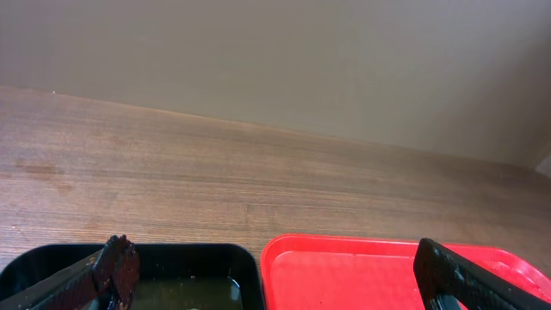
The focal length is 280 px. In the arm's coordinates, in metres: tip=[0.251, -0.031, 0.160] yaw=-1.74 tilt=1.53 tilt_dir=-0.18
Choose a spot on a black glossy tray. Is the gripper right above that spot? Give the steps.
Black glossy tray: at (195, 275)
Spot straight below the gripper: below the picture
Error right in the picture ≈ -0.035 m
Error up in the picture ≈ 0.112 m
Picture right, in the arm's axes = (cos(yaw), sin(yaw)) = (cos(-1.74), sin(-1.74)) = (-0.168, -0.986)
Picture up, in the arm's axes = (-sin(yaw), cos(yaw)) = (0.986, -0.168)
Move = error right × picture right + error up × picture up = -0.035 × (-0.168, -0.986) + 0.112 × (0.986, -0.168) = (0.116, 0.016) m
Goal = tip + move = (0.251, -0.031) + (0.116, 0.016) = (0.367, -0.015) m
Length of the move = √(0.116² + 0.016²) = 0.117 m
Lined up (within 0.02 m)? 0.117 ≥ 0.02, so no
